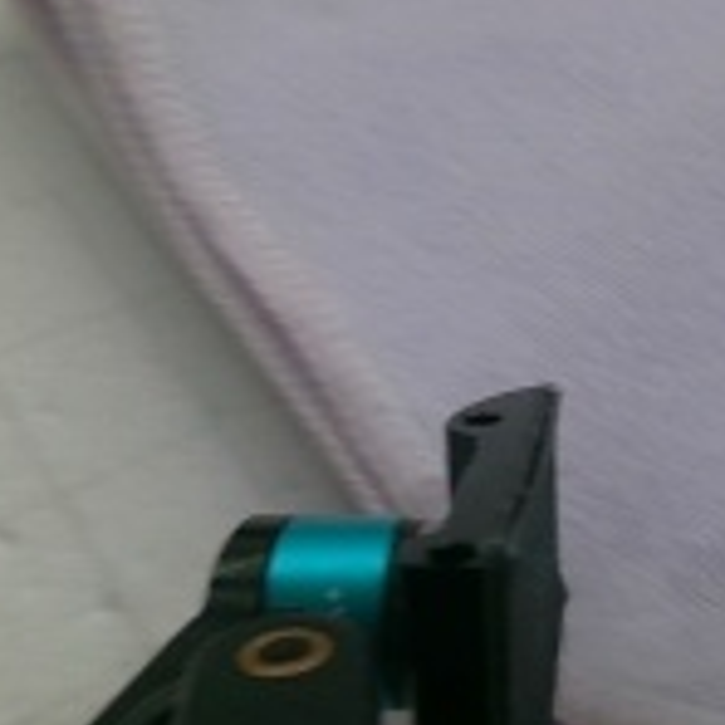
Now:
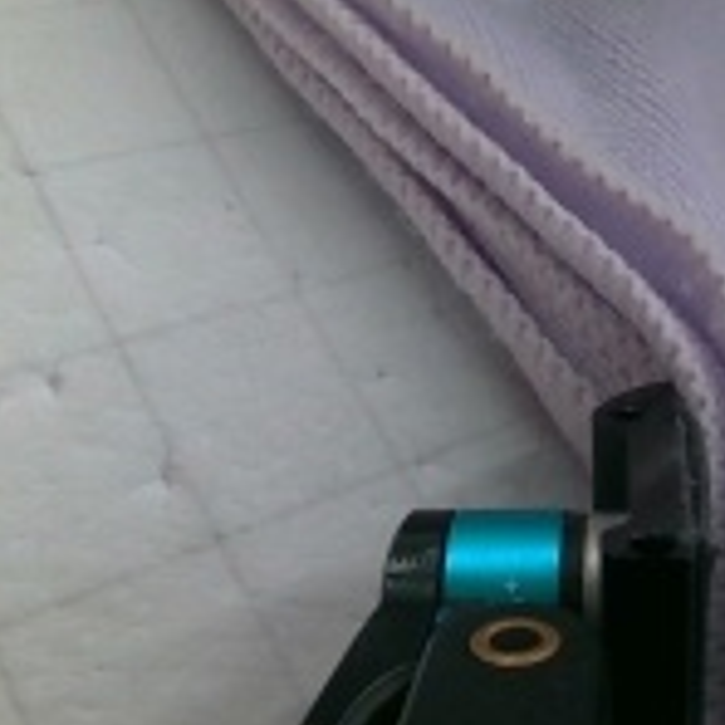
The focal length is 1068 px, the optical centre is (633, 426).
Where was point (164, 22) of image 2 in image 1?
[91, 208]
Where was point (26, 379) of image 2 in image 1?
out of view
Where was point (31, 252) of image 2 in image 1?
out of view
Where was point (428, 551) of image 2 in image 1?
on the gripper
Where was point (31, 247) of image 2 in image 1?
out of view
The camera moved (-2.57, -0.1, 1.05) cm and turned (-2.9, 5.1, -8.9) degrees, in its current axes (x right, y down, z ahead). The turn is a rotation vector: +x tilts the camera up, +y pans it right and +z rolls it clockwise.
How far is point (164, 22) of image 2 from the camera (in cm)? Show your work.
In image 1: (91, 208)
Lens distortion: small
Without the rotation = (91, 208) rotated by (2.9, -5.1, 8.9) degrees = (5, 44)
Shift in x = 5 - 164 = -159 px
Pixels from centre = 5 - 633 = -628 px
Depth = (focal length * move right - pixels from centre * move ahead) / shift = (1068 * (-2.57) - (-628) * 1.05) / (-159) = (-2744.76 - (-659.4)) / (-159) = -2085.36 / (-159) = 13.1 cm
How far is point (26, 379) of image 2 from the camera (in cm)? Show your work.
In image 1: out of view, so can't triangulate
Depth ~ 10.1 cm
